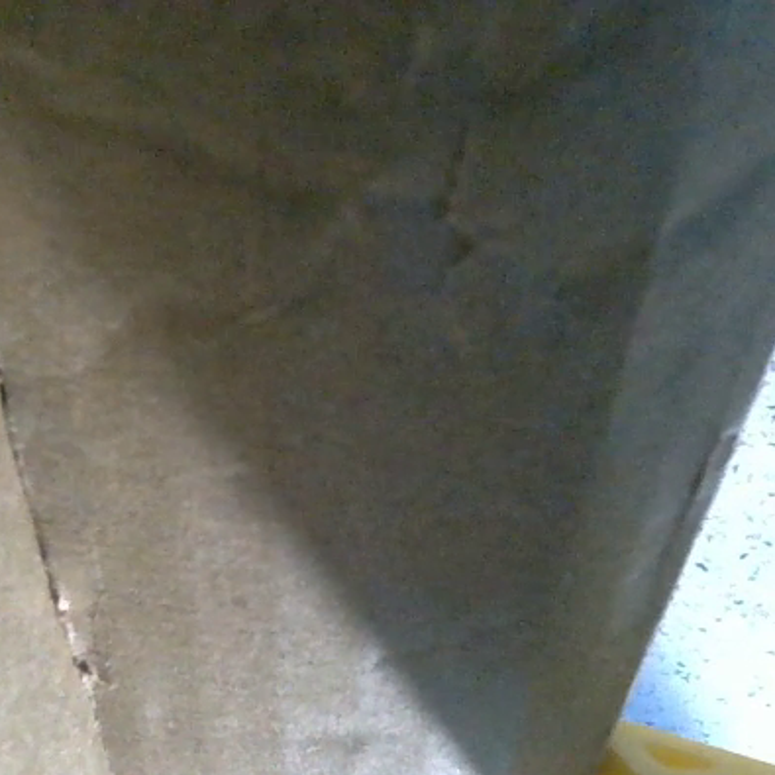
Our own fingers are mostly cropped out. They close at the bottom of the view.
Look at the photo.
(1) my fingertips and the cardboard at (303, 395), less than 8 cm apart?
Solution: Yep.
